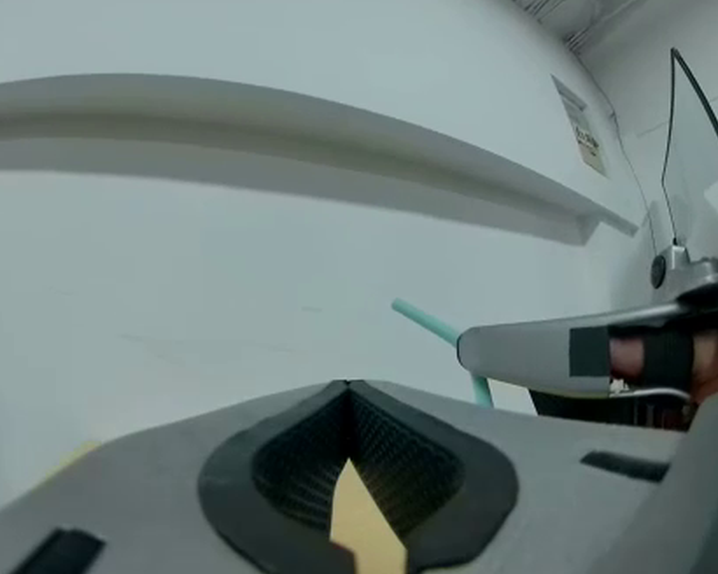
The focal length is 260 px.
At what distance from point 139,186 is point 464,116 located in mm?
853

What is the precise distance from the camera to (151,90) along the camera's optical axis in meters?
0.360

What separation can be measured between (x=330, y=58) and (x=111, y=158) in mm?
569

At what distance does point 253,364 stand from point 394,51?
0.878 meters

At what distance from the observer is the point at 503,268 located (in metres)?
0.857

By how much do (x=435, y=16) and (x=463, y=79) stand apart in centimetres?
35.4

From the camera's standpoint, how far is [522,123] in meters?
0.756

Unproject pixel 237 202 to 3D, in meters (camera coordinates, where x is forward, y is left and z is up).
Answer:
(0.538, 0.275, 0.188)

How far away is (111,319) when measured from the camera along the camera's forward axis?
1.374 feet

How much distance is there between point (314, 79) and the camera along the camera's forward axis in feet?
1.487

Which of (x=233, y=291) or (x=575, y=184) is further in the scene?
(x=575, y=184)

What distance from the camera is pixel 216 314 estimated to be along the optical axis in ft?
1.671

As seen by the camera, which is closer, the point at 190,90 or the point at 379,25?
the point at 190,90

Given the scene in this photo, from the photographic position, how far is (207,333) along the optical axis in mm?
499

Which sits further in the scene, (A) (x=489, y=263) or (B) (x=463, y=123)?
(A) (x=489, y=263)

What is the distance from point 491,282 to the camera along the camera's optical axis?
32.52 inches

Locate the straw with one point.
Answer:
(426, 321)

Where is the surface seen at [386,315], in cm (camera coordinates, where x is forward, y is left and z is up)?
(66.3, -6.8, -7.3)
